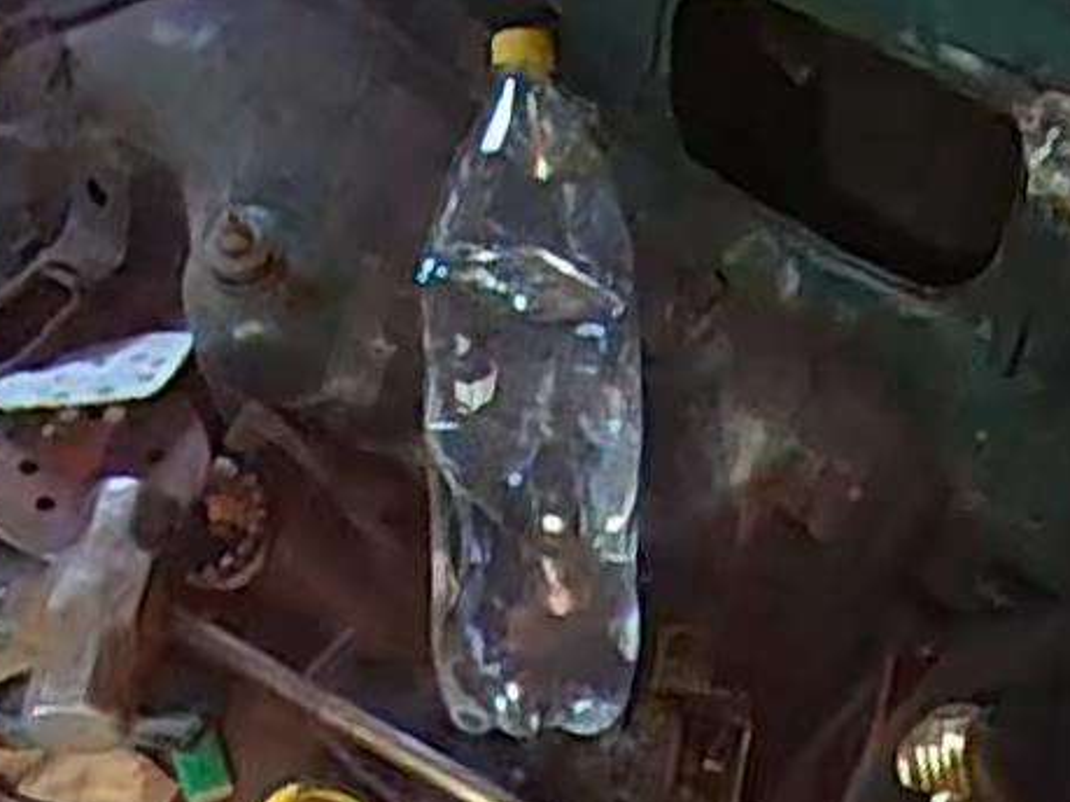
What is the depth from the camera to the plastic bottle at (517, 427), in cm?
78.5
